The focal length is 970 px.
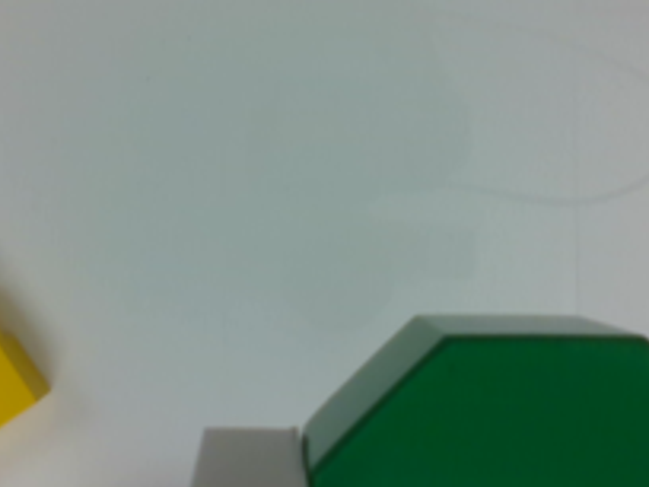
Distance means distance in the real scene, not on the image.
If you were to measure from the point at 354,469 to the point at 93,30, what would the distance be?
0.257m

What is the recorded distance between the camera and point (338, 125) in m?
0.338

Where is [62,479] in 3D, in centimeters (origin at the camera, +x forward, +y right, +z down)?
(34.4, -9.2, 8.2)

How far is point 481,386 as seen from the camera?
110mm

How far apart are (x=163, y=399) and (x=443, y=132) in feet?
0.444

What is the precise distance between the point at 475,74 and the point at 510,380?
24.3 cm

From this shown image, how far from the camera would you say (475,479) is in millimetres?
110

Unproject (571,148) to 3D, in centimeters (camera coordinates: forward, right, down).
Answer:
(34.3, 8.5, -3.3)

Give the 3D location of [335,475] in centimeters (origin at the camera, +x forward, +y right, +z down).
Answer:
(10.9, 0.1, 2.6)

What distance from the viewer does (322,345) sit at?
344 millimetres

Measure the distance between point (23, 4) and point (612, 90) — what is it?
205 mm

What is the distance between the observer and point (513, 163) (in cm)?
34.2

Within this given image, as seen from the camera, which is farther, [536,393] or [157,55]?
[157,55]

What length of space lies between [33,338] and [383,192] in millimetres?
133

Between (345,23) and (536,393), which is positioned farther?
(345,23)

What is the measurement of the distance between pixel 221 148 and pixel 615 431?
24.2 cm

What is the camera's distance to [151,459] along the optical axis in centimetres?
34.5

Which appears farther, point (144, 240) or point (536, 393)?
point (144, 240)

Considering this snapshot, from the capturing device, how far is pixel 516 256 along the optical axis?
1.132 feet

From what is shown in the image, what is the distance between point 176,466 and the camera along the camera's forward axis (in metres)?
0.345

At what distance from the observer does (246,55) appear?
0.335m
